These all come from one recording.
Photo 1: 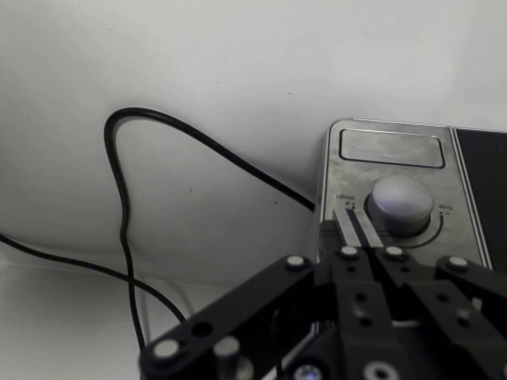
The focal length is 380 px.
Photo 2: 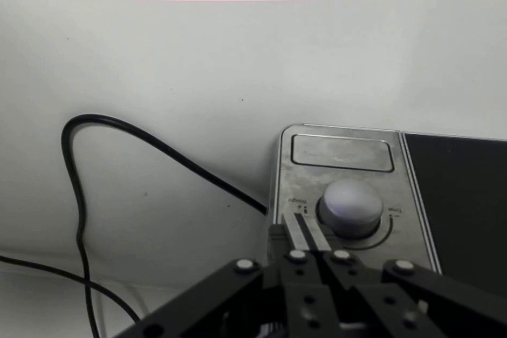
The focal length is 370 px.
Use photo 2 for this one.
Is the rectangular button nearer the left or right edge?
Right.
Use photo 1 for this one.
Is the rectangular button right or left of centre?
Right.
